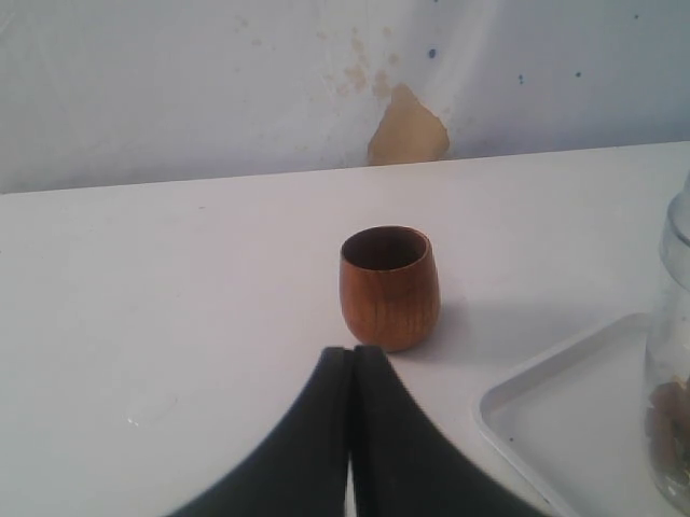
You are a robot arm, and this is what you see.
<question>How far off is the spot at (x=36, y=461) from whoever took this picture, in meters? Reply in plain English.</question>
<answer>Relative to the camera, the spot at (x=36, y=461) sits at a depth of 0.352 meters.</answer>
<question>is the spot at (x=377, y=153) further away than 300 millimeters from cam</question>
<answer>Yes.</answer>
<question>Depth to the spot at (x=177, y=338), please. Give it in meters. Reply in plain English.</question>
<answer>Along the camera's viewing axis, the spot at (x=177, y=338) is 0.447 meters out.</answer>
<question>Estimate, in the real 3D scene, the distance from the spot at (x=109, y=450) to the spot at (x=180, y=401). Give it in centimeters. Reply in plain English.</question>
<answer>The real-world distance between the spot at (x=109, y=450) and the spot at (x=180, y=401) is approximately 5.3 centimeters.</answer>
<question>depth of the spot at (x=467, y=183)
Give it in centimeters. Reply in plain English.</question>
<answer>The spot at (x=467, y=183) has a depth from the camera of 63.9 centimeters.</answer>
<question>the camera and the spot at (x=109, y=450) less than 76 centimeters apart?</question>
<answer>Yes.</answer>
